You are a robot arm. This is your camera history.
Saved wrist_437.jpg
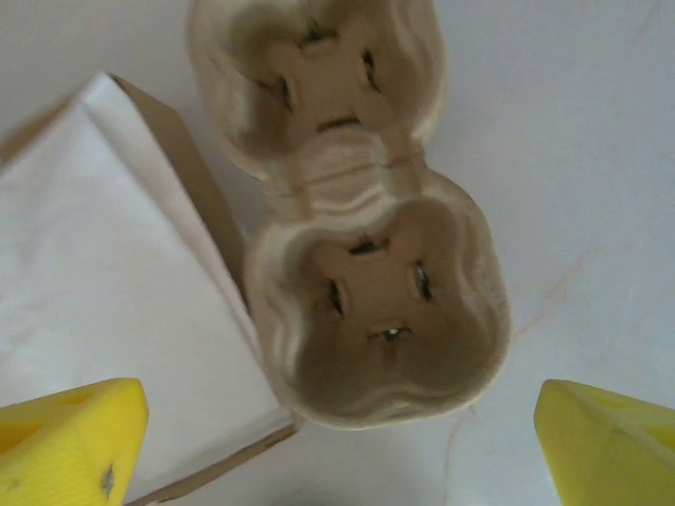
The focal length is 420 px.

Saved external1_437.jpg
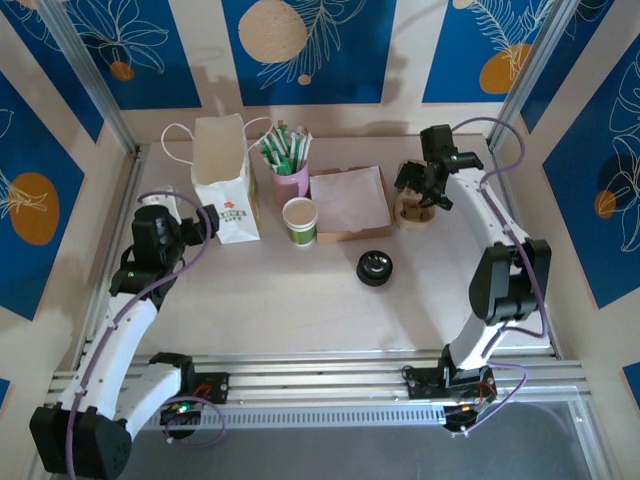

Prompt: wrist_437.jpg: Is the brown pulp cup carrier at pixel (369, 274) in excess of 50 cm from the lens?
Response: No.

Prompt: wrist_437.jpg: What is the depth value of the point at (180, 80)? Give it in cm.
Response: 26.4 cm.

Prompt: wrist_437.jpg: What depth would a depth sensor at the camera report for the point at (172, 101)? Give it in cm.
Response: 26.7 cm.

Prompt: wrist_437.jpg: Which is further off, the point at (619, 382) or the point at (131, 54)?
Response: The point at (131, 54).

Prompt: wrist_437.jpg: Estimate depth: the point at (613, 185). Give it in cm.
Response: 22.4 cm.

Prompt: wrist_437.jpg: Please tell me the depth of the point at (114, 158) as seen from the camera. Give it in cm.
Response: 22.7 cm.

